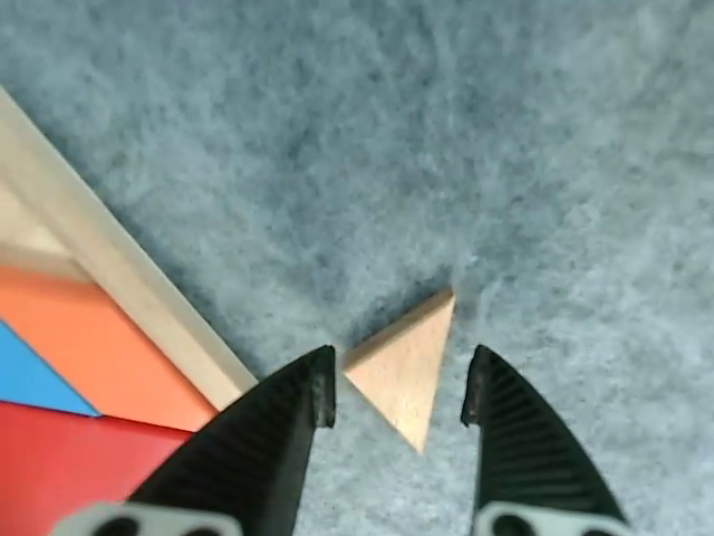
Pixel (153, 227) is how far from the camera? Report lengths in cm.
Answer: 12.2 centimeters.
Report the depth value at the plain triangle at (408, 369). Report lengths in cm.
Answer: 12.6 centimeters.
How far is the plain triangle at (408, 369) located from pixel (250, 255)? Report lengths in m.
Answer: 0.048 meters.
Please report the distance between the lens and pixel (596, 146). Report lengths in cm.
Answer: 11.2 centimeters.
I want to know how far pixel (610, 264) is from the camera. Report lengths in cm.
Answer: 12.3 centimeters.
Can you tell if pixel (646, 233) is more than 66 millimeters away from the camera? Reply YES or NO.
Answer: YES.
